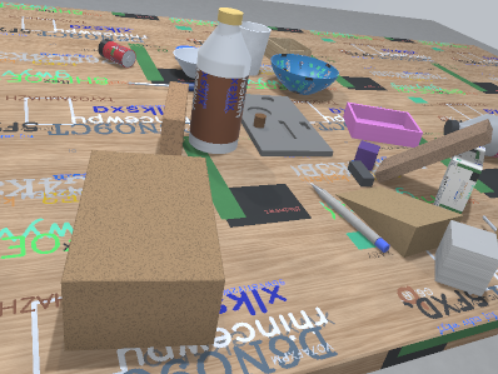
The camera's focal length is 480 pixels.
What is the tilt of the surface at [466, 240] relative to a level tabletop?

0°

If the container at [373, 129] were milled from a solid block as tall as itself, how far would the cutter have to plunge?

2.4 centimeters

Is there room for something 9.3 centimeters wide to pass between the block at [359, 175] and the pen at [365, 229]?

No

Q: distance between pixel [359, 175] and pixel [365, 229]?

12.3 centimeters

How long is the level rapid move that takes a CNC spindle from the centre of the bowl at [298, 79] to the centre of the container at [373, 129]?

19.2 centimeters

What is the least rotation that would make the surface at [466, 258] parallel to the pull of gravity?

0°

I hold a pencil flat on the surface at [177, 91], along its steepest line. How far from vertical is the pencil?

90°

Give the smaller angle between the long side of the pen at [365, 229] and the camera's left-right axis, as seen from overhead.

59°

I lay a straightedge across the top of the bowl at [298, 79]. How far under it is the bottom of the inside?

4.3 centimeters

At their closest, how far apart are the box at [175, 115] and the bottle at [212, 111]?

0.7 centimeters

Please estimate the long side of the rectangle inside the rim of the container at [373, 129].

10.5 centimeters

